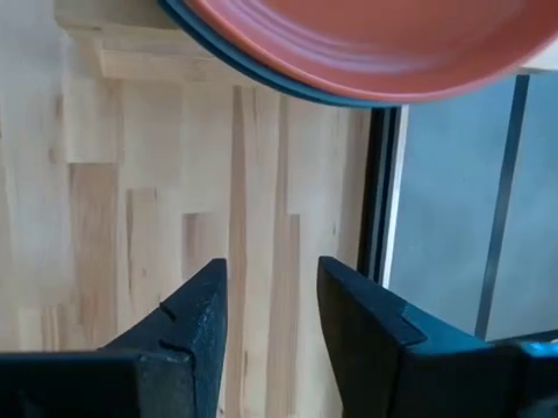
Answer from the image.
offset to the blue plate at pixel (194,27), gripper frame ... left: 1 in; up: 3 in; forward: 1 in
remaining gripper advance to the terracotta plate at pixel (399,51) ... 2 in
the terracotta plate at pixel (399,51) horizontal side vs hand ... right
